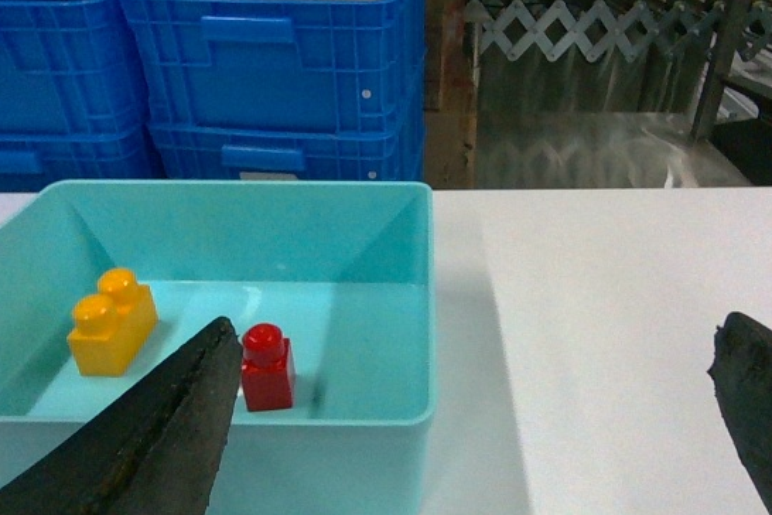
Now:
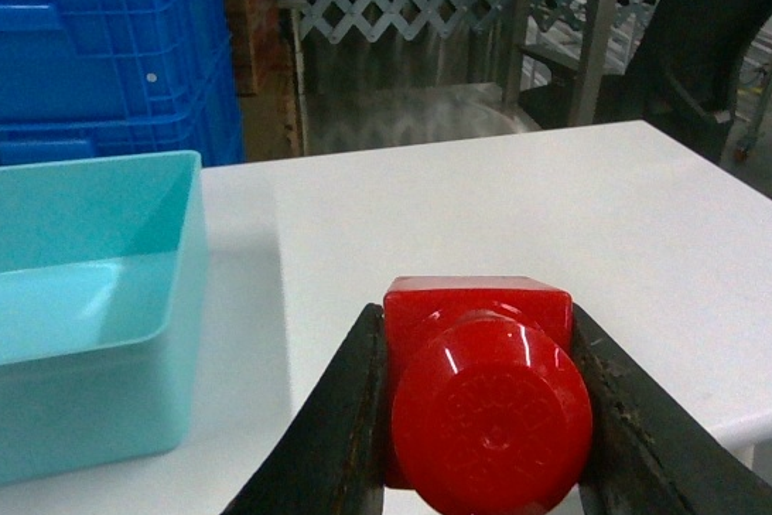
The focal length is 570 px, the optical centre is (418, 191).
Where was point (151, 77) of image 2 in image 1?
[366, 93]
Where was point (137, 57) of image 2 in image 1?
[357, 73]
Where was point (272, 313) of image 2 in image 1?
[494, 375]
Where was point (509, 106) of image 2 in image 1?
[699, 142]
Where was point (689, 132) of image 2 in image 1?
out of view
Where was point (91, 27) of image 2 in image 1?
[319, 41]
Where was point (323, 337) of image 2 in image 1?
[555, 416]
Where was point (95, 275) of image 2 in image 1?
[310, 299]
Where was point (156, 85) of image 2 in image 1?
[369, 102]
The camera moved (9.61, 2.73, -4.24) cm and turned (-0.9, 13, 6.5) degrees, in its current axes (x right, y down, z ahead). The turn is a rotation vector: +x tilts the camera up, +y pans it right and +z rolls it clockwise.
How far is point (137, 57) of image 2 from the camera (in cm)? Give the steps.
Same point in image 1: (357, 73)
Lens distortion: small
With the camera's turn undone = (357, 73) rotated by (0.9, -13, -6.5) degrees = (206, 73)
Disparity in x = 206 - 137 = 69 px
Pixels from centre = 206 - 418 = -212 px
Depth = (focal length * move right - pixels from centre * move ahead) / disparity = (570 * 9.61 - (-212) * (-4.24)) / 69 = (5477.7 - 898.88) / 69 = 4578.82 / 69 = 66.4 cm
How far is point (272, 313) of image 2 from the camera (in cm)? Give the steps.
Same point in image 1: (494, 375)
Lens distortion: small
With the camera's turn undone = (494, 375) rotated by (0.9, -13, -6.5) degrees = (384, 361)
Disparity in x = 384 - 272 = 112 px
Pixels from centre = 384 - 418 = -34 px
Depth = (focal length * move right - pixels from centre * move ahead) / disparity = (570 * 9.61 - (-34) * (-4.24)) / 112 = (5477.7 - 144.16) / 112 = 5333.54 / 112 = 47.6 cm
